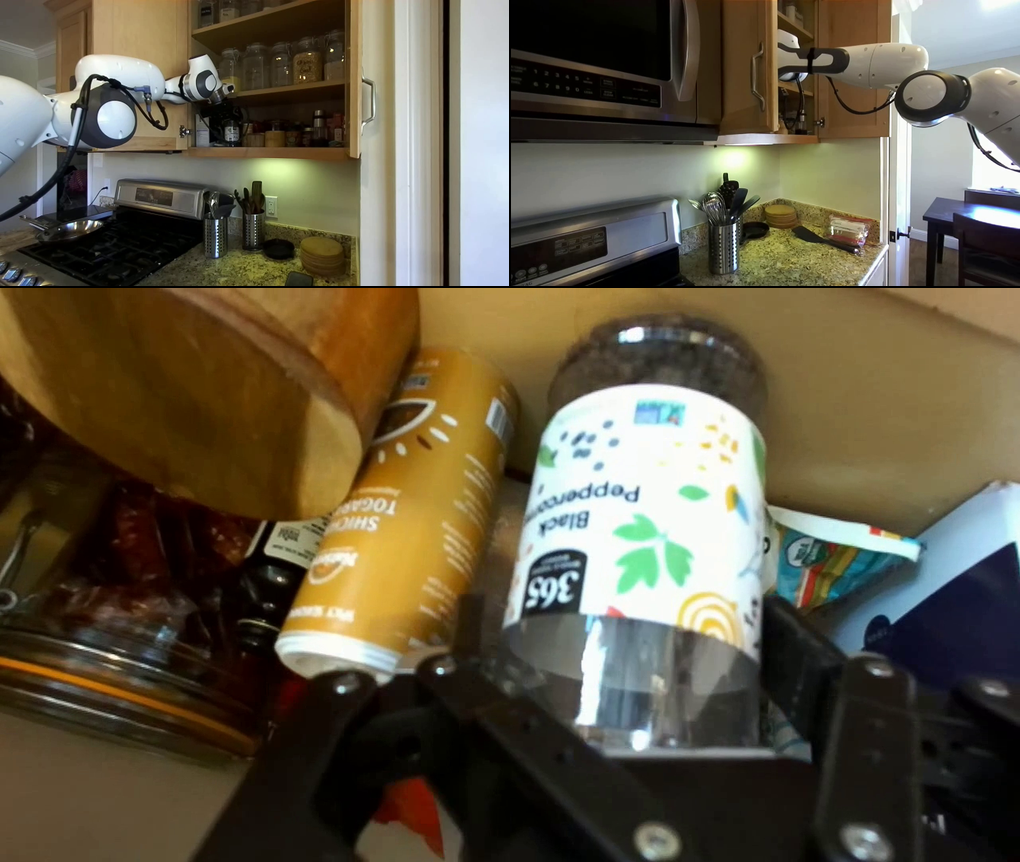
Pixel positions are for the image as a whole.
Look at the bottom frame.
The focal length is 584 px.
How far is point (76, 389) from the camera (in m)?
0.15
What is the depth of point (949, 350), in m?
0.16
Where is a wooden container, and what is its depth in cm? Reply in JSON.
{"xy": [262, 392], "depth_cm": 13.8}
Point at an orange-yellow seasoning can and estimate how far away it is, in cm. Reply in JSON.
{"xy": [422, 503], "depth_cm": 17.1}
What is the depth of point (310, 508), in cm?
18.2
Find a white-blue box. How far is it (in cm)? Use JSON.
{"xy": [956, 584], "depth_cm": 20.6}
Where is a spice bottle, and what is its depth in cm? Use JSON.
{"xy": [637, 520], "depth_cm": 13.1}
